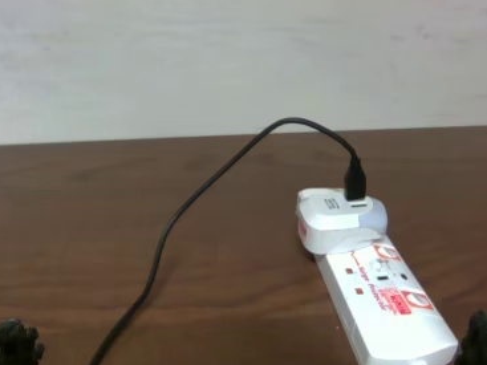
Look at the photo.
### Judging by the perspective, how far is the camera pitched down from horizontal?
29°.

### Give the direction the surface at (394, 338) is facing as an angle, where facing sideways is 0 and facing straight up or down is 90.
84°.

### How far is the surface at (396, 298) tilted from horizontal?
0°.

